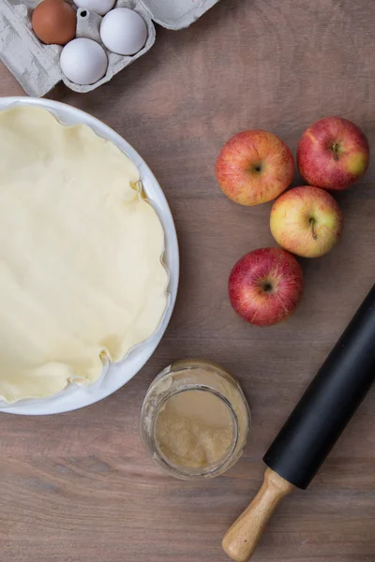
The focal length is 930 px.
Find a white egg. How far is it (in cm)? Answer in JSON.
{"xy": [123, 31], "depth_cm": 85.4}
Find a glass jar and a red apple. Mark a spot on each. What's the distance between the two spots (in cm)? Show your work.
Glass jar: at (195, 420), depth ~ 85.6 cm
Red apple: at (265, 286), depth ~ 85.5 cm
Gap in the image plane ~ 13.9 cm
Depth gap = 85.6 - 85.5 = 0.1 cm
Total distance = sqrt(gap in the image plane**2 + depth gap**2) = sqrt(13.9**2 + 0.1**2) = 13.9 cm
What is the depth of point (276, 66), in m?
0.892
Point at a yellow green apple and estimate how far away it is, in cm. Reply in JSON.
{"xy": [307, 221], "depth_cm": 84.3}
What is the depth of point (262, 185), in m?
0.850
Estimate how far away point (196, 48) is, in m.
0.894
